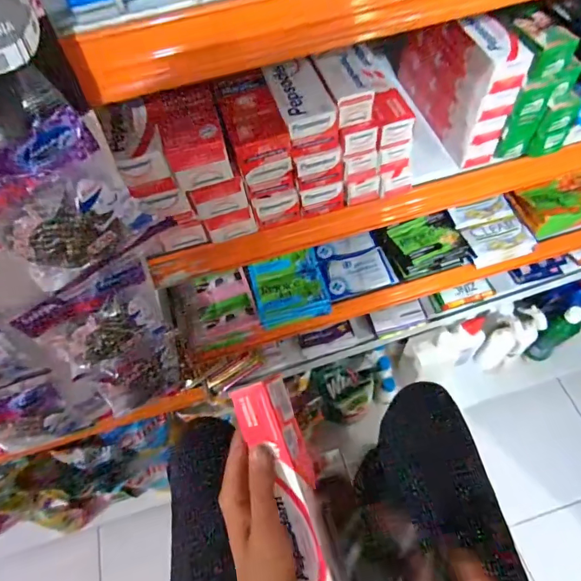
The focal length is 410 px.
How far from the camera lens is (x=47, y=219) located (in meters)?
0.219

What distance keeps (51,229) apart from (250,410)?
186 millimetres

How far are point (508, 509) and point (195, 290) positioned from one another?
0.933 meters

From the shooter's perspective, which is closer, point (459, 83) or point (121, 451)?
point (459, 83)

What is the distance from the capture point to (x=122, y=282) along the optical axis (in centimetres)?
31.9

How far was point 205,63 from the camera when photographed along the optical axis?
0.290 m

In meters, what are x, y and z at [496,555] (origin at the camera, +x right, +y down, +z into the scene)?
(0.241, 0.309, 0.479)

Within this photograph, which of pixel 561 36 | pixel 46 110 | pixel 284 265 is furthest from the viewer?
pixel 284 265

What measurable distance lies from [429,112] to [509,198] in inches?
9.28

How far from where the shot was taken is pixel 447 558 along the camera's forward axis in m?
0.493

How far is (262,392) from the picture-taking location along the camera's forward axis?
31.5 cm

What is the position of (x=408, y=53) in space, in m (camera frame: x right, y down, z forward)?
(0.127, -0.255, 0.442)

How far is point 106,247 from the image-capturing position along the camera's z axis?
24.6 centimetres

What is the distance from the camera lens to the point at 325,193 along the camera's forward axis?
376 millimetres

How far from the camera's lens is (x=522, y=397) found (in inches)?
41.28

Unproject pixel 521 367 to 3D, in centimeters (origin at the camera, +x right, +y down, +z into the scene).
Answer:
(58.6, 19.5, 104.4)

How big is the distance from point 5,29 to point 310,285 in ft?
1.360

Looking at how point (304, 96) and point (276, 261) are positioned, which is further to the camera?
point (276, 261)

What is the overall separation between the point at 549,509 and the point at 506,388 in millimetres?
281

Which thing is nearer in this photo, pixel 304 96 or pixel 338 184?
pixel 304 96

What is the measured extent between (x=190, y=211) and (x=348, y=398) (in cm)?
58.8

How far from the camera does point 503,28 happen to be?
340mm

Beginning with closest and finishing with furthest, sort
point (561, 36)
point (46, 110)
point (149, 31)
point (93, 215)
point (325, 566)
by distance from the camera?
point (46, 110) → point (93, 215) → point (149, 31) → point (325, 566) → point (561, 36)
